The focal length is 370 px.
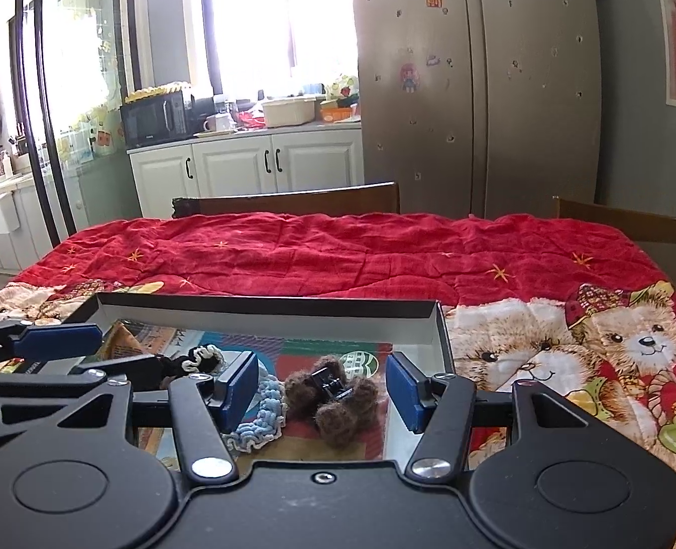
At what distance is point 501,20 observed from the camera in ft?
3.155

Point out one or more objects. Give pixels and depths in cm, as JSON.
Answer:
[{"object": "brown fuzzy hair clip", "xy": [333, 397], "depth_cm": 20.4}, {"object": "black box lid", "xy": [270, 302], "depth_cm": 29.4}, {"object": "light blue crocheted scrunchie", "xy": [258, 422], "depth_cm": 20.8}, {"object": "red bear-print blanket", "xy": [376, 254], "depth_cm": 43.8}]

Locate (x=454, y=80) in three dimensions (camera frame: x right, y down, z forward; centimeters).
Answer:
(40.0, -65.5, 110.5)

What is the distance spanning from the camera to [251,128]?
69.43 inches

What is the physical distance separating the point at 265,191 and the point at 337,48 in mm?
920

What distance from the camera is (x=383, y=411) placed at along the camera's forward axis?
0.224 meters

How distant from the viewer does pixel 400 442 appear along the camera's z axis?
0.662 feet

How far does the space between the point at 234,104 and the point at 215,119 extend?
171mm

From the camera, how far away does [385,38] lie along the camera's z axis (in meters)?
1.076

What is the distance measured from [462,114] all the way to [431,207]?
1.181 feet

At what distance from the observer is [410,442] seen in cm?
20.1

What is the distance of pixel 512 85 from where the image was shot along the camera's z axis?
106.5 centimetres

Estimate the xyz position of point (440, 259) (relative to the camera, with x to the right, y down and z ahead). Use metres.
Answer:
(0.116, -0.016, 0.411)

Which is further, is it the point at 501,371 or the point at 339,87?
the point at 339,87

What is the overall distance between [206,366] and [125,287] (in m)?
0.255

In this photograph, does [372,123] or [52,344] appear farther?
[372,123]

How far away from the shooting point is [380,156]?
1286mm

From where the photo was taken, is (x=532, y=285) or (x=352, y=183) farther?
(x=352, y=183)
